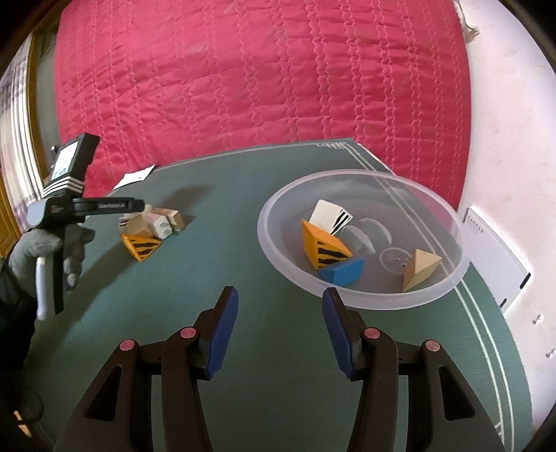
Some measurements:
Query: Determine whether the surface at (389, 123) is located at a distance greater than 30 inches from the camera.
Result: No.
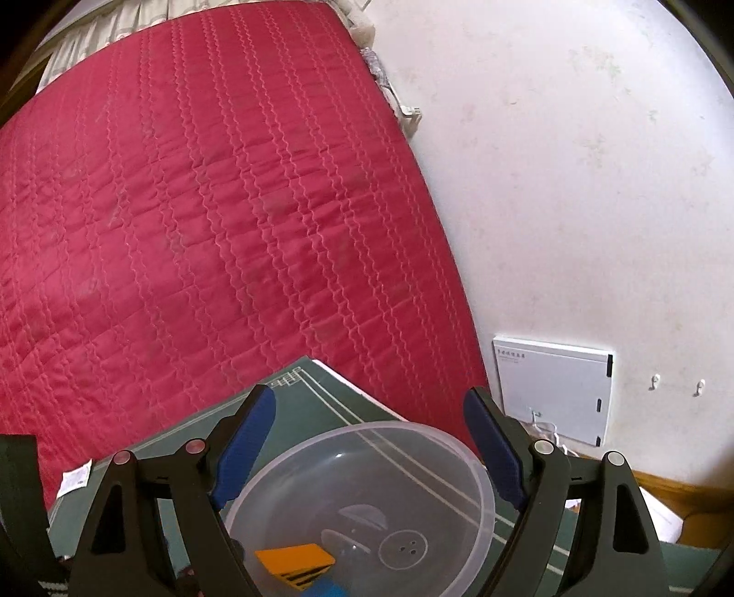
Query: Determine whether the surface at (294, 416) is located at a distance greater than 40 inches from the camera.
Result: No.
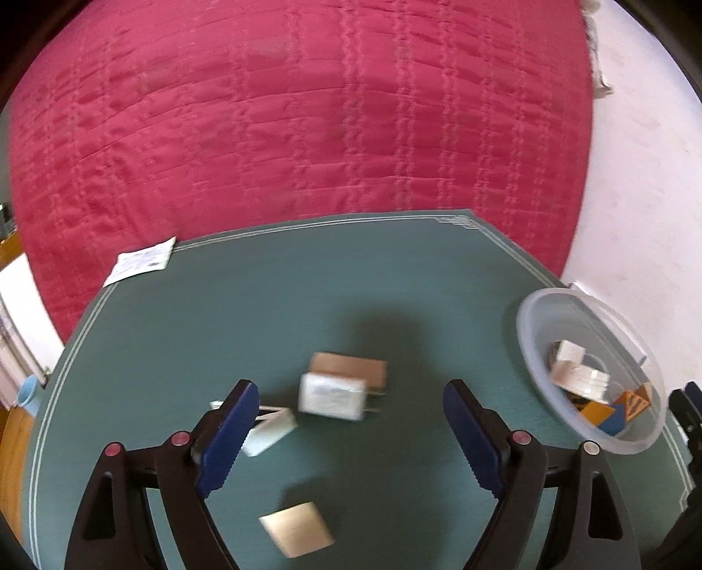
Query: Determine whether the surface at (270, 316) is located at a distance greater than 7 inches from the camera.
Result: Yes.
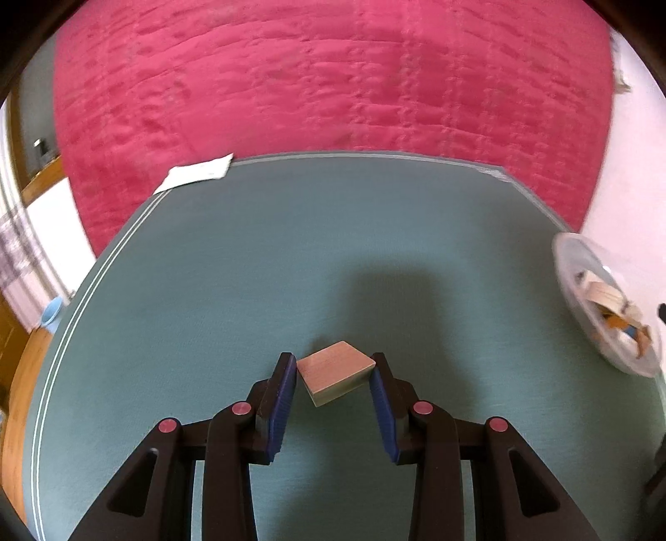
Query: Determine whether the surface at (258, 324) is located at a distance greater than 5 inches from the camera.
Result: Yes.
